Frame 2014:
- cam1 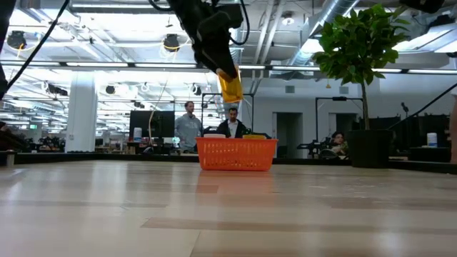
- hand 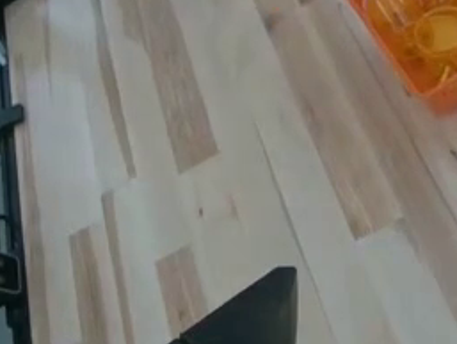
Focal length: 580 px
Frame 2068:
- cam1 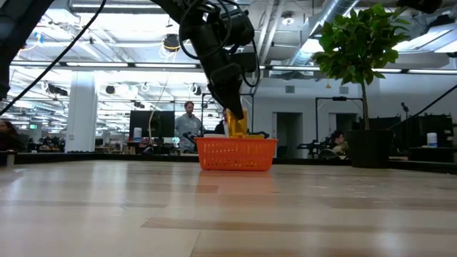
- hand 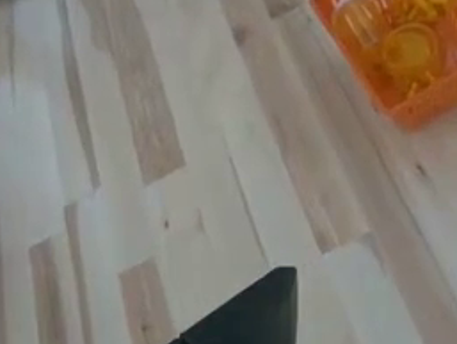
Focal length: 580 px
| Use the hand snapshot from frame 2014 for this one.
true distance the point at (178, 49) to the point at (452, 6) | 30 cm. |
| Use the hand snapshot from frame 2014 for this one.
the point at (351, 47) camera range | 53 cm. |
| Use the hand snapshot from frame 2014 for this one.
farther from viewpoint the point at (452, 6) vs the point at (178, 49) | The point at (178, 49). |
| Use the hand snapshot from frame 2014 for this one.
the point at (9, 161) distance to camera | 70 cm. |
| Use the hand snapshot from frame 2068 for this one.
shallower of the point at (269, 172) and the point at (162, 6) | The point at (269, 172). |
